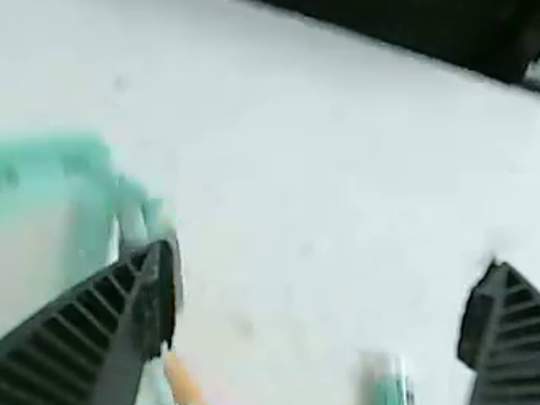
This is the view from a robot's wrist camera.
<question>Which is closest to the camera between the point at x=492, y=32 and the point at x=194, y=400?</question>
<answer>the point at x=194, y=400</answer>
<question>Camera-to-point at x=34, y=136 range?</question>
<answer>42.4 cm</answer>
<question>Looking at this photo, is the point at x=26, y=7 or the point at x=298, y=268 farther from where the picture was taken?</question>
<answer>the point at x=26, y=7</answer>
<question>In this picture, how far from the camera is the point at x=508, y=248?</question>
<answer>44.3 cm</answer>
